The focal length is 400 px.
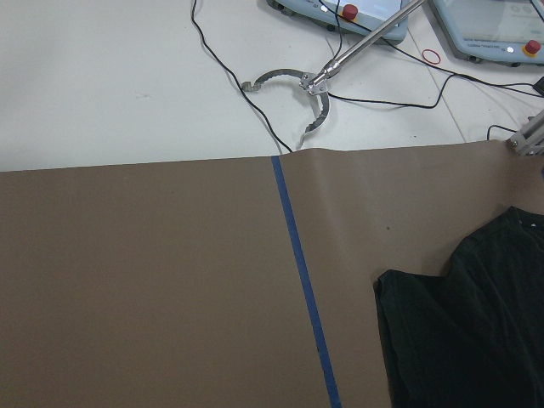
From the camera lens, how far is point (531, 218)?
0.53 metres

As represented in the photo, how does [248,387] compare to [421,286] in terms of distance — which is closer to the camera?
[248,387]

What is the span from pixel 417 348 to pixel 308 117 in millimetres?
412

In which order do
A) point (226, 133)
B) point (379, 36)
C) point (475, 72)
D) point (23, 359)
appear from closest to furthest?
point (23, 359)
point (226, 133)
point (379, 36)
point (475, 72)

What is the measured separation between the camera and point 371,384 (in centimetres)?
39.2

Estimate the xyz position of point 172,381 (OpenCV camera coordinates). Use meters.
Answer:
(-0.091, 0.159, 0.360)

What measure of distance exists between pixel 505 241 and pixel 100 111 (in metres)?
0.59

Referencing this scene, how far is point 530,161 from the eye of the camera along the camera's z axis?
58.3cm

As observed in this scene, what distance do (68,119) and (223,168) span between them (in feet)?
0.91

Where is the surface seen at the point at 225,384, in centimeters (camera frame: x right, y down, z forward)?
(-4.3, 16.6, 36.7)

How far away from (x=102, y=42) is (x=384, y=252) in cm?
57.0

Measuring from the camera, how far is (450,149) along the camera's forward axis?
0.56 metres

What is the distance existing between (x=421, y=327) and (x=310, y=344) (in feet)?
0.41

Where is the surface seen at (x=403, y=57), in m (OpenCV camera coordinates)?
(0.267, -0.304, 0.807)

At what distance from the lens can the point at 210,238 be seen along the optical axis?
1.415 feet

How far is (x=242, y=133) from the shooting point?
2.087ft

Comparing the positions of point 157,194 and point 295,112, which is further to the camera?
point 295,112

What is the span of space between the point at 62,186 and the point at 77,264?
93 mm

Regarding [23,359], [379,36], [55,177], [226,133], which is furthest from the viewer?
[379,36]

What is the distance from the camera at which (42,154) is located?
1.792 feet

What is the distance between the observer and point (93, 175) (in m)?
0.44

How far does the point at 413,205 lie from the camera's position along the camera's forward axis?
0.51m
